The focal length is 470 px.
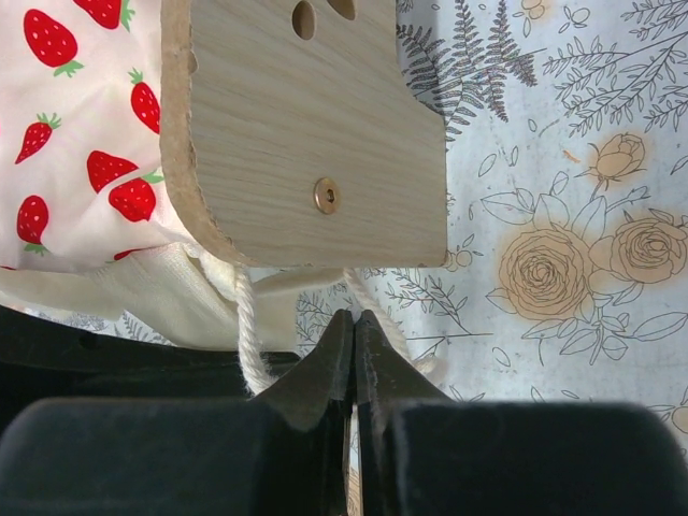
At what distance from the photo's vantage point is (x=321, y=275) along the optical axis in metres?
0.177

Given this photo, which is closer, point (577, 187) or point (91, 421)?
point (91, 421)

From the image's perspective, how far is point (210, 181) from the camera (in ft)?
0.380

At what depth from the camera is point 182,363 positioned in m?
0.171

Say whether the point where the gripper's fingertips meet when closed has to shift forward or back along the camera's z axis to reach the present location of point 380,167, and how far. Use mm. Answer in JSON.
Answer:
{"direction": "forward", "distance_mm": 32}

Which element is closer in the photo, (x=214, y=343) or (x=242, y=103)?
(x=242, y=103)

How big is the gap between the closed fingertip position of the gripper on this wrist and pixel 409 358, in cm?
10.1

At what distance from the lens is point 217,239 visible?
120mm

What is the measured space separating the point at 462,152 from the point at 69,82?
6.58 inches

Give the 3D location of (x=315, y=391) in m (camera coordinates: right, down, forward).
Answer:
(-0.005, 0.024, 0.082)

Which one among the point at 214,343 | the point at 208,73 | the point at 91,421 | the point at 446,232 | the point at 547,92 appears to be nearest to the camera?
the point at 91,421

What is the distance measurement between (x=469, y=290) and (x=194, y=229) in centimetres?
14.6

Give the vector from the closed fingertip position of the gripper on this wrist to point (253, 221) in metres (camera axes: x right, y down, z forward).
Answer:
(-0.028, -0.030, -0.022)

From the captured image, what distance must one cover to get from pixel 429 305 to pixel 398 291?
1.9 cm

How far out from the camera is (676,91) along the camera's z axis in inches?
6.94

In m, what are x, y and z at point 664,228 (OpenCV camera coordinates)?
(0.126, -0.012, 0.178)

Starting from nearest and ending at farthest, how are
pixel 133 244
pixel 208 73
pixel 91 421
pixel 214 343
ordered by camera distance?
pixel 91 421 → pixel 208 73 → pixel 133 244 → pixel 214 343

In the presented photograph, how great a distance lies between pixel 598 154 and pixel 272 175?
14.2 centimetres

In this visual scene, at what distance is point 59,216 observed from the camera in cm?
15.1

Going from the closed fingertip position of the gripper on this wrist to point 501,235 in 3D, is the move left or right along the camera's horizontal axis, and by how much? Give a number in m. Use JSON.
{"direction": "right", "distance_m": 0.070}

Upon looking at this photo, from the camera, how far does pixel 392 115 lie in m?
0.191

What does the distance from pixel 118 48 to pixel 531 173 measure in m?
0.171

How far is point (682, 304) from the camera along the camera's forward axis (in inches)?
6.84

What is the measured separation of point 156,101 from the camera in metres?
0.157

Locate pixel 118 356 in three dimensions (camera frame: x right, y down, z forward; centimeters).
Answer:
(-7.8, 3.4, 16.2)

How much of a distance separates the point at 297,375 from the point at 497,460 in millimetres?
64

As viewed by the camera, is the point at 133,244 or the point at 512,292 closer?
the point at 133,244
